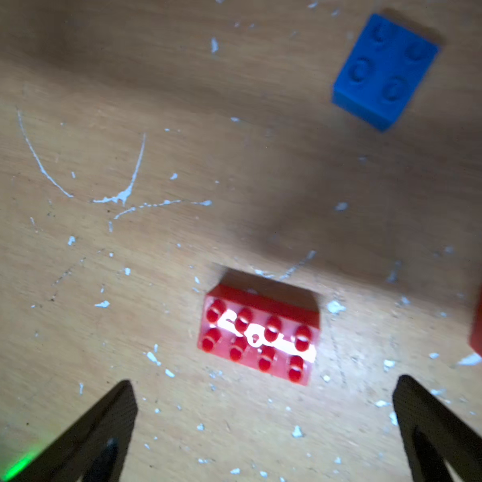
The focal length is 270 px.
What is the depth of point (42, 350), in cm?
20.1
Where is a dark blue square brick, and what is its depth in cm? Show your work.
Position in the image: (391, 57)
Endpoints: (350, 54), (414, 91)
Apparent size = √((414 - 350)² + (91 - 54)²) = 74 px
Actual size ≈ 3.1 cm
Distance from the camera = focal length × actual size / apparent size = 270 × 3.1 / 74 = 11.3 cm
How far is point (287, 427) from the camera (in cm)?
16.7
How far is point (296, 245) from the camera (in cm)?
15.2
